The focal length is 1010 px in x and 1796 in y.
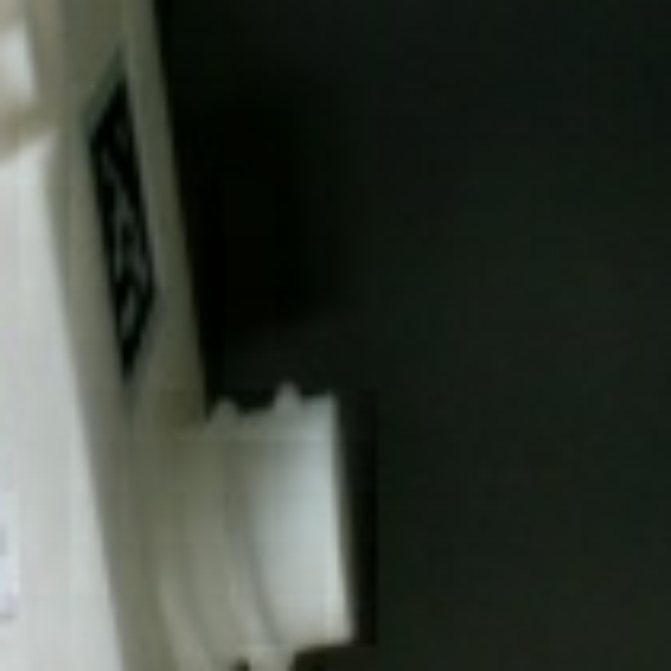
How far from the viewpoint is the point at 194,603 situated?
0.142 meters

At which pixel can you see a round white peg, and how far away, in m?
[290,533], 0.142 m

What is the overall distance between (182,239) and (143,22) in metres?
0.023

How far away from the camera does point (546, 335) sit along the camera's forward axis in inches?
6.86

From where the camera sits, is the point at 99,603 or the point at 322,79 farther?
the point at 322,79

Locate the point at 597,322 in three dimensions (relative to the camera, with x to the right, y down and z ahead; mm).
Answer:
(43, -1, 174)

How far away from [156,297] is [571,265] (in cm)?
6.9

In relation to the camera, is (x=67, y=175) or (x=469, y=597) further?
(x=469, y=597)

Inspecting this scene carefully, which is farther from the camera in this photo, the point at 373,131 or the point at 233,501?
the point at 373,131

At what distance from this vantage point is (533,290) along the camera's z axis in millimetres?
173

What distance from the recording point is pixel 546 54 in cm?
16.4

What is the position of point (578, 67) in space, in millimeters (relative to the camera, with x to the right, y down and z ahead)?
(38, -24, 164)

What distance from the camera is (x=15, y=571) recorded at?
121 mm

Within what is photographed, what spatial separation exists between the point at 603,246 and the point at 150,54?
0.076m

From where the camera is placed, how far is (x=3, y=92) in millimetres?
110

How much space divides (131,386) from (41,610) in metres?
0.022

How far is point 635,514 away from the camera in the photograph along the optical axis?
18.1 centimetres

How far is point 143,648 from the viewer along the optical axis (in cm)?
13.2
